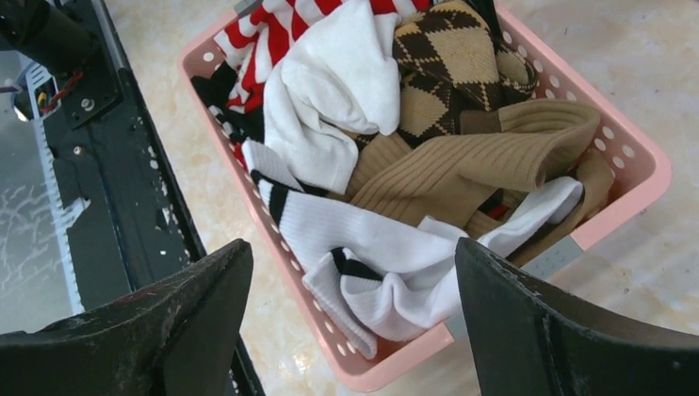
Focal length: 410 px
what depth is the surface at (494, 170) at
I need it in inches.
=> It's roughly 8.6 in from the lens.
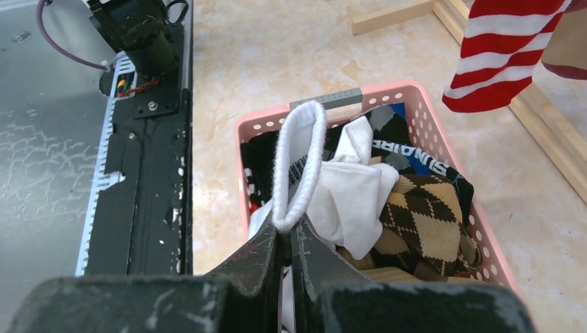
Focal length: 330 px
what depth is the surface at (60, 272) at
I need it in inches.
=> It's roughly 15.5 in from the lens.
